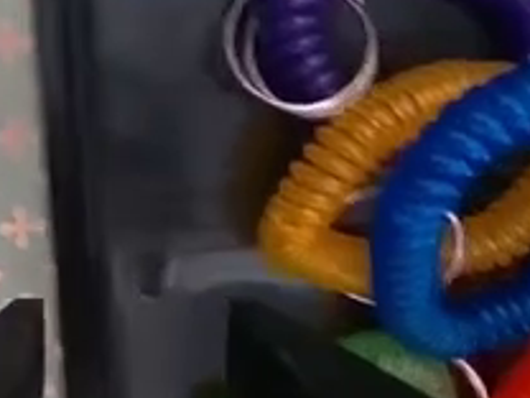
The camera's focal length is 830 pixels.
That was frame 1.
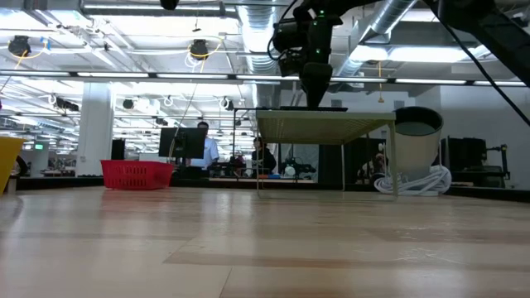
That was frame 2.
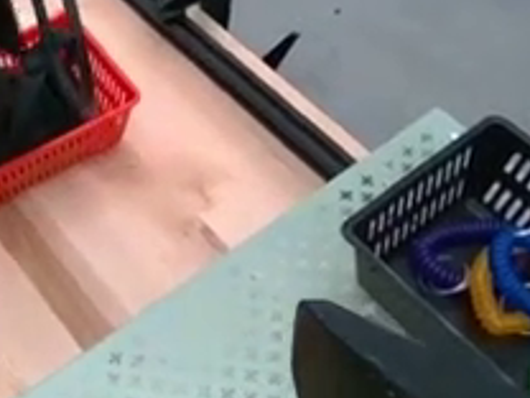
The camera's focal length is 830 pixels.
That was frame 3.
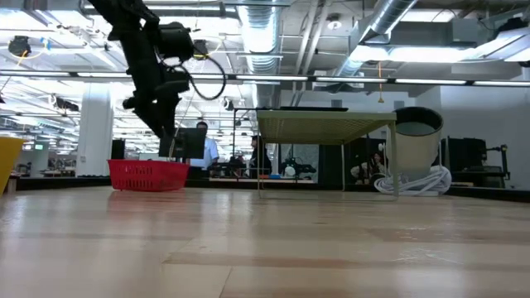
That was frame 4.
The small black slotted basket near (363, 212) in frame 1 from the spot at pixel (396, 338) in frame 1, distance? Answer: 2.4 centimeters
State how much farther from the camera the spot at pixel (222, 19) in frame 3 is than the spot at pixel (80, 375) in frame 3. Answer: 34.5 centimeters
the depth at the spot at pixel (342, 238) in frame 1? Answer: 14.6 centimeters
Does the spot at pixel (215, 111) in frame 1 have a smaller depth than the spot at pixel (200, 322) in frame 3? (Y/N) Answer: Y
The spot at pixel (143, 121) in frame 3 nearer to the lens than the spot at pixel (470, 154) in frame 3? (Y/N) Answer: N
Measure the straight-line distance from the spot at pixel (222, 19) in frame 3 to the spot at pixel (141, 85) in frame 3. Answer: 11.0 centimeters
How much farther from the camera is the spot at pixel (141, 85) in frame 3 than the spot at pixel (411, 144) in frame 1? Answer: 55.9 centimeters
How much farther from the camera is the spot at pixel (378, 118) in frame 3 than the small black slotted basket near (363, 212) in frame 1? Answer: 169.0 centimeters
